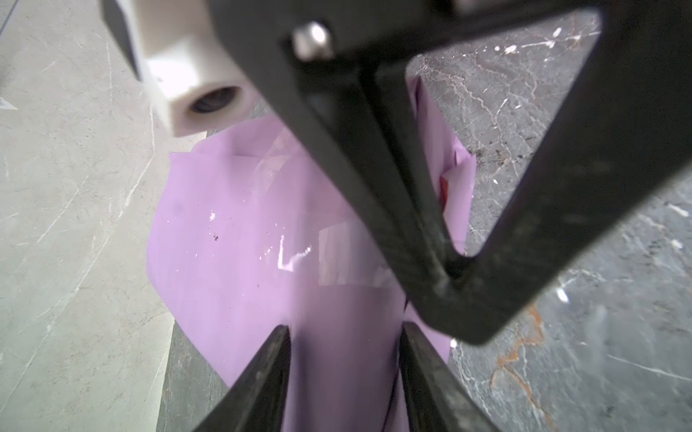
Question: Determine whether the dark marbled tabletop at 497,119 or pixel 298,378 is closer to the camera. Answer in a sentence.
Answer: That's pixel 298,378.

Question: Determine whether pixel 80,261 or pixel 231,214 is closer to the camera. Answer in a sentence.
Answer: That's pixel 231,214.

Question: Determine whether pixel 300,282 or pixel 506,114 is closer to the camera. Answer in a sentence.
Answer: That's pixel 300,282.

Question: Determine whether pixel 198,331 or pixel 136,317 is closer to the camera. Answer in a sentence.
Answer: That's pixel 198,331.

Question: Pixel 298,378 to the dark marbled tabletop at 497,119, how far? Report lengths in centimeters. Tell me briefly.
Answer: Just about 15.4 cm.

Question: For the log: distance between pixel 198,331 and pixel 231,214? Report lengths in centimeters. Tell me briefly.
Answer: Straight line: 6.4 cm.

